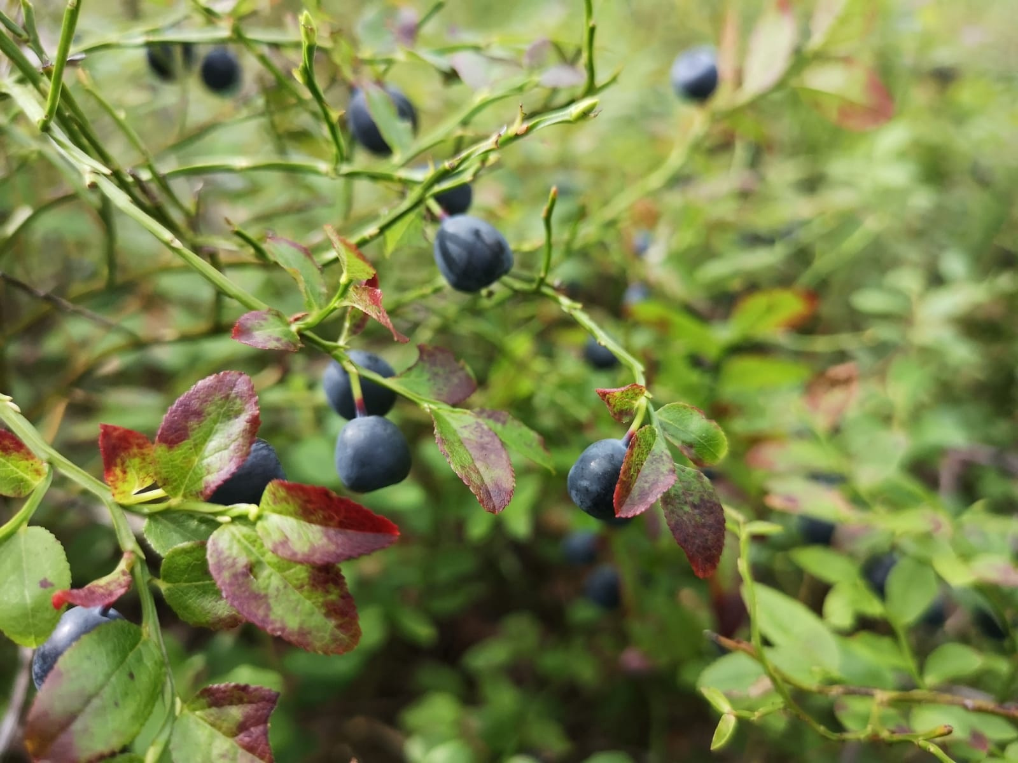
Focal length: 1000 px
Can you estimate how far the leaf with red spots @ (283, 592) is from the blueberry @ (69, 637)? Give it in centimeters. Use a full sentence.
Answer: The estimated distance from the leaf with red spots @ (283, 592) to the blueberry @ (69, 637) is 2.3 cm.
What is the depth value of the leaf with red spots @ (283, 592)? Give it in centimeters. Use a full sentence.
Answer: In camera coordinates, the leaf with red spots @ (283, 592) has a depth of 9.0 cm.
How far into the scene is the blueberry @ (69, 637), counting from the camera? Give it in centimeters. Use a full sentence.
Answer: From where the picture was taken, the blueberry @ (69, 637) is about 9.5 cm away.
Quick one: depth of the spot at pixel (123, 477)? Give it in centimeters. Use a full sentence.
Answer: The estimated depth of the spot at pixel (123, 477) from the camera is 9.4 cm.
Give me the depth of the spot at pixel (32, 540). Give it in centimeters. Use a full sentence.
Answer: In this image, the depth of the spot at pixel (32, 540) is roughly 9.1 cm.
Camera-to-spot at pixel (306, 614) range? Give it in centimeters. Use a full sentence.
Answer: From the viewpoint of this photo, the spot at pixel (306, 614) is 9.0 cm away.
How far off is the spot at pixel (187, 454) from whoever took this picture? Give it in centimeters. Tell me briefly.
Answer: The spot at pixel (187, 454) sits 9.5 cm from the camera.
